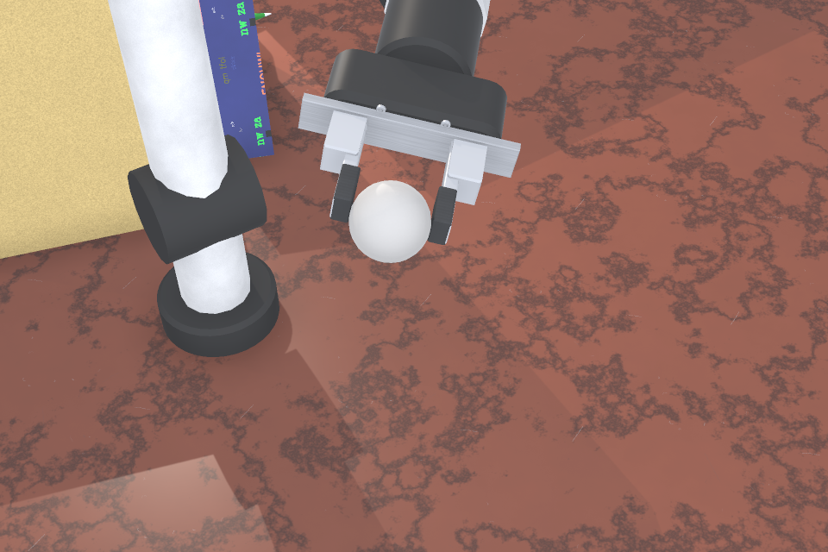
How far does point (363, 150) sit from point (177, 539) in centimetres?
45.6

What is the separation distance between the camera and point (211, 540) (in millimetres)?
897

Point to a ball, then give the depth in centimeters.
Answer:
(390,222), 56.4 centimeters

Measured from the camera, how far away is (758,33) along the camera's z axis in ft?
4.325

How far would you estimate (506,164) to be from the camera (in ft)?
2.054

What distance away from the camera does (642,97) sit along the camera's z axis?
4.086ft

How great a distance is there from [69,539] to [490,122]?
1.611 ft

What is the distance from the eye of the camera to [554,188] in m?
1.154

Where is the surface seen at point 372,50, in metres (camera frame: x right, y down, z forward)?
(-0.045, -0.245, 1.312)

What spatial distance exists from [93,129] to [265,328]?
22.5cm

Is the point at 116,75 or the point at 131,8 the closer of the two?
the point at 131,8

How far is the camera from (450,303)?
105.5cm

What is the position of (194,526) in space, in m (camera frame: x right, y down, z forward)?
(-0.164, 0.188, 0.906)

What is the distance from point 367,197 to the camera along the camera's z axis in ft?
1.873

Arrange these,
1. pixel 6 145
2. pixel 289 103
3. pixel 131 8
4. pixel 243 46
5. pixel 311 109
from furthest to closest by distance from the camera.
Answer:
pixel 289 103 > pixel 243 46 > pixel 6 145 > pixel 131 8 > pixel 311 109

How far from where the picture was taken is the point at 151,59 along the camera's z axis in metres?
0.825

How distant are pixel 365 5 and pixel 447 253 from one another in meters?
0.405

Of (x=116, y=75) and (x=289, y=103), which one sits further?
(x=289, y=103)
